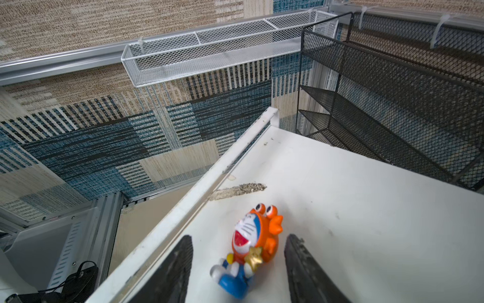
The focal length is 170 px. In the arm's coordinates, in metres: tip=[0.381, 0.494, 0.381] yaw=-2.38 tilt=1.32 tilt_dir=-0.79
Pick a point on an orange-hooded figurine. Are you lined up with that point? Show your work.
Orange-hooded figurine: pixel (251, 244)
Spot straight below the gripper: (237, 247)
Error right in the image ~ 0.008 m
Error up in the image ~ 0.000 m
Image right, in the arm's axes = (cos(yaw), sin(yaw)) = (cos(-2.38), sin(-2.38)) = (-0.724, -0.690)
Image up, in the arm's axes = (-sin(yaw), cos(yaw)) = (0.690, -0.724)
Move = error right * image right + error up * image up = 0.008 * (-0.724, -0.690) + 0.000 * (0.690, -0.724) = (-0.006, -0.006) m
Goal = tip + move = (0.381, 0.494) + (-0.006, -0.006) = (0.375, 0.488) m
Distance to move = sqrt((-0.006)**2 + (-0.006)**2) = 0.008 m
Lined up (within 0.02 m)? 0.008 < 0.02, so yes
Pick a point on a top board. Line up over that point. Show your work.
Top board: pixel (353, 209)
Spot straight below the gripper: (237, 247)
Error right in the image ~ 0.085 m
Error up in the image ~ 0.028 m
Image right, in the arm's axes = (cos(yaw), sin(yaw)) = (cos(-2.38), sin(-2.38)) = (-0.724, -0.690)
Image up, in the arm's axes = (-sin(yaw), cos(yaw)) = (0.690, -0.724)
Move = error right * image right + error up * image up = 0.085 * (-0.724, -0.690) + 0.028 * (0.690, -0.724) = (-0.042, -0.079) m
Goal = tip + move = (0.381, 0.494) + (-0.042, -0.079) = (0.339, 0.415) m
Distance to move = sqrt((-0.042)**2 + (-0.079)**2) = 0.089 m
Lined up to begin with (within 0.02 m)? 0.089 >= 0.02, so no
